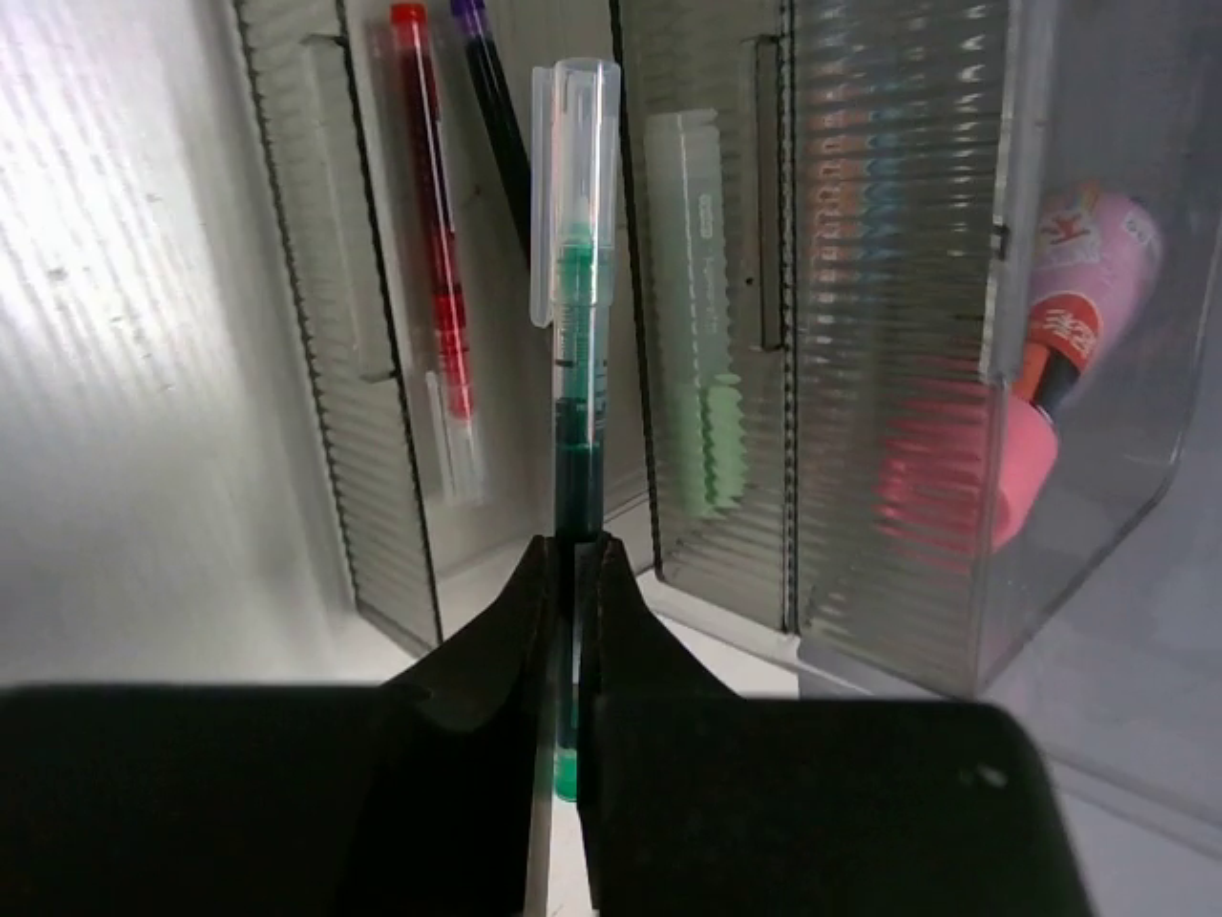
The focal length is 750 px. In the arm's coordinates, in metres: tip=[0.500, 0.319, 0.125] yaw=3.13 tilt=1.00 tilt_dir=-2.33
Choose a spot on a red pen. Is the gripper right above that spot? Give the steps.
Red pen: at (451, 392)
Where the gripper would land: (398, 493)
Gap right in the image ≈ 0.041 m
Gap up in the image ≈ 0.020 m
Image right, in the arm's axes = (cos(yaw), sin(yaw)) = (cos(3.13), sin(3.13)) = (-1.000, 0.012)
Image up, in the arm's axes = (-sin(yaw), cos(yaw)) = (-0.012, -1.000)
Move = gap right · image right + gap up · image up = 0.041 · (-1.000, 0.012) + 0.020 · (-0.012, -1.000) = (-0.041, -0.020) m
Target = tip + move = (0.500, 0.319) + (-0.041, -0.020) = (0.459, 0.299) m
Length of the move = √((-0.041)² + (-0.020)²) = 0.046 m
Lined up (within 0.02 m)? 0.046 ≥ 0.02, so no
